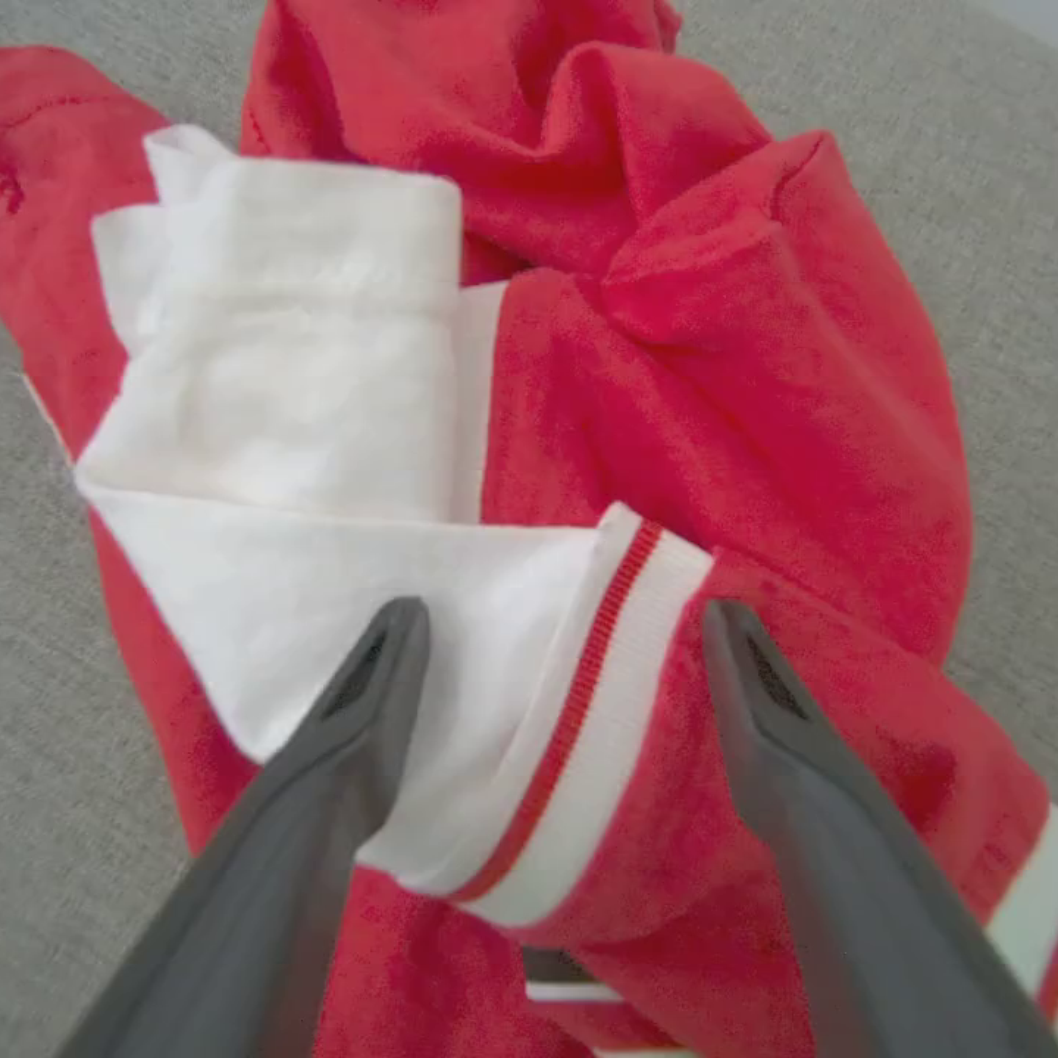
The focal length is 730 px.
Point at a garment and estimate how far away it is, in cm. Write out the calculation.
Location: (670, 398)
Edge pixels: (147, 706), (939, 357)
Size in the image = √((939 - 147)² + (706 - 357)²) = 865 px
True size ≈ 14.7 cm
Depth = focal length × true size / size in the image = 730 × 14.7 / 865 = 12.4 cm
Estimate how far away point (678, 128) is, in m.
0.119
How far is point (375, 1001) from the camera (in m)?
0.121
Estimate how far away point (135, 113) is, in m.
0.131
